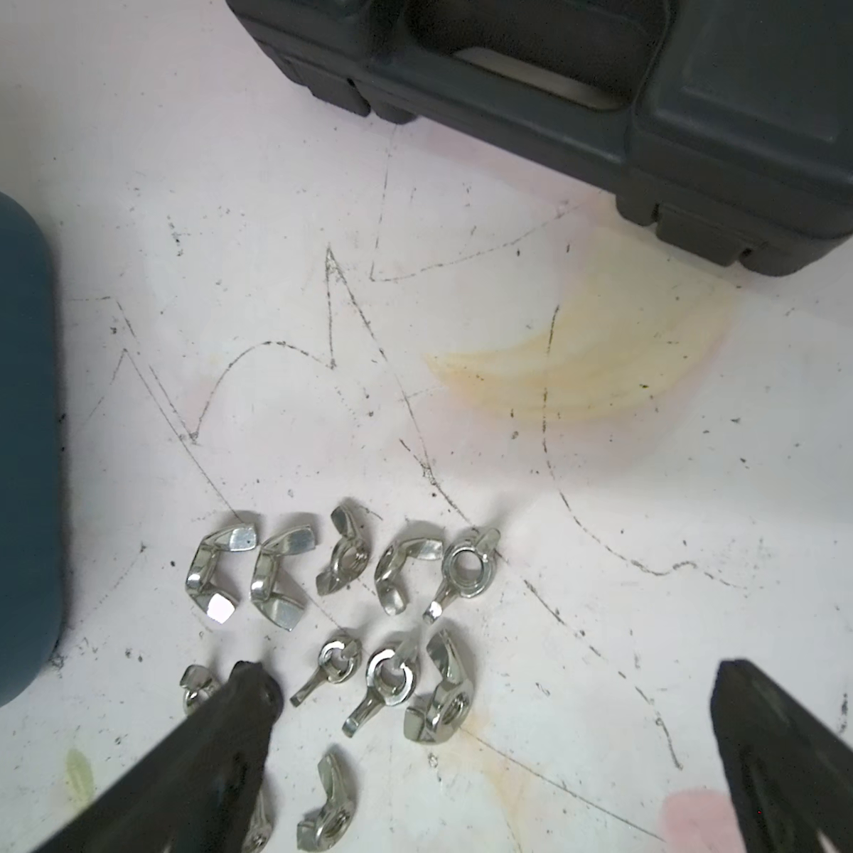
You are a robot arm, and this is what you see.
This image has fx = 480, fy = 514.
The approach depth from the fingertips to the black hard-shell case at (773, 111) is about 77mm.
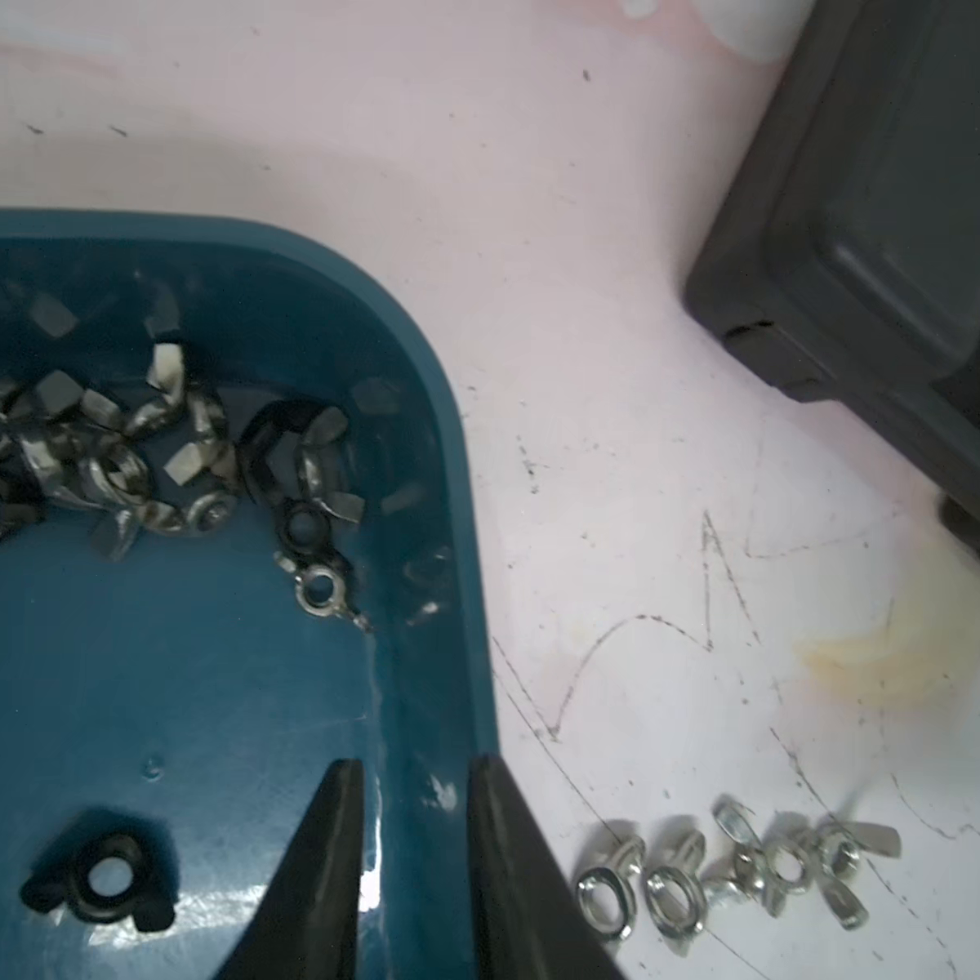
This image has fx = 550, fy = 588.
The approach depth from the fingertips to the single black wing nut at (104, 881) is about 26mm.
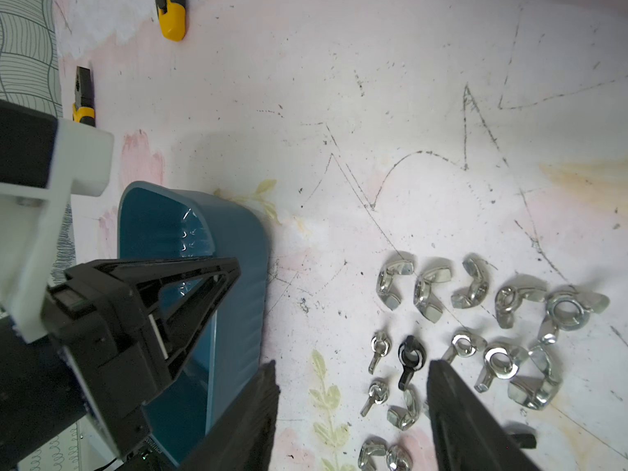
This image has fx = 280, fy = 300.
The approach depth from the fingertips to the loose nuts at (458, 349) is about 72mm.
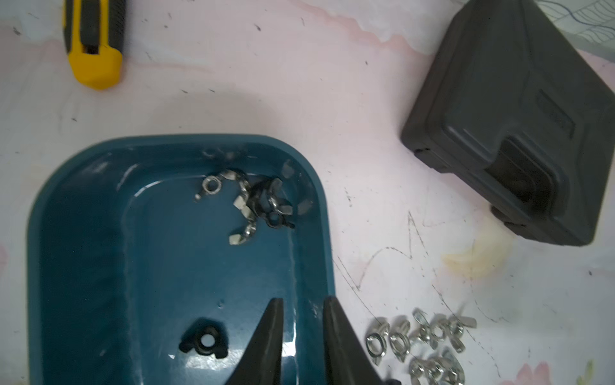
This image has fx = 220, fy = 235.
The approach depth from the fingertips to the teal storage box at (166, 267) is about 71mm.
